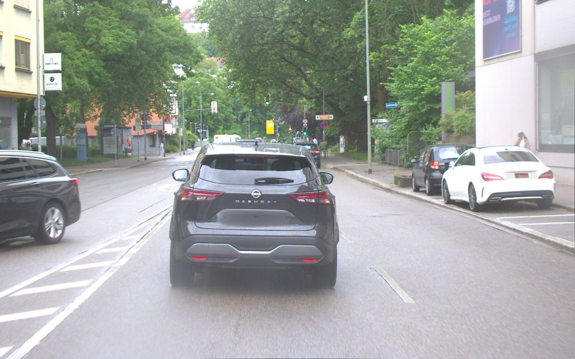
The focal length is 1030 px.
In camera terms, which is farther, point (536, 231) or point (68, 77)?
point (68, 77)

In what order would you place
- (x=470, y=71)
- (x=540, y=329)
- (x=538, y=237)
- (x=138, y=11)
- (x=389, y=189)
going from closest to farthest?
1. (x=540, y=329)
2. (x=538, y=237)
3. (x=389, y=189)
4. (x=470, y=71)
5. (x=138, y=11)

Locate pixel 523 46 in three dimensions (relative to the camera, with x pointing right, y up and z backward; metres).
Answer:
(7.87, 4.26, -33.94)

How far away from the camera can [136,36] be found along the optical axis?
61.3 meters

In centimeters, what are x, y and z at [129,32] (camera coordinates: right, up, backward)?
(-935, 851, -6136)

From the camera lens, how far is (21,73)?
46167 millimetres

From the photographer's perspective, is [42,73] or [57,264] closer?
[57,264]

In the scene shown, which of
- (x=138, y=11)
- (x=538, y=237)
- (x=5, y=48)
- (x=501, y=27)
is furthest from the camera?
(x=138, y=11)

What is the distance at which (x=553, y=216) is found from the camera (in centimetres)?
2111

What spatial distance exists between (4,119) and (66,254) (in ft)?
110

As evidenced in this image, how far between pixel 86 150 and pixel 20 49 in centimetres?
2760

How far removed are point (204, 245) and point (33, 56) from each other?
40.5m

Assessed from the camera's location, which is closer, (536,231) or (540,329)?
(540,329)

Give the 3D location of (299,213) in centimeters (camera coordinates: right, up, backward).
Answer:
(14, -37, -1014)

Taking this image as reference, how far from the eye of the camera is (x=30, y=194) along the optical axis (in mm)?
14957

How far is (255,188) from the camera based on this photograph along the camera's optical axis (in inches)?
400

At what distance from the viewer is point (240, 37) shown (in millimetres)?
76393

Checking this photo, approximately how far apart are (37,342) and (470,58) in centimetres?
4372

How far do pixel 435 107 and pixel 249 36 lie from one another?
28517 millimetres

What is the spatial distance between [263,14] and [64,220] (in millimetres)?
61478

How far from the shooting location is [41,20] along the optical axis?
161 ft

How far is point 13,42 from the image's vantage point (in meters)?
45.3

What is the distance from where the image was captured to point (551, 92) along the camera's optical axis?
31986 millimetres
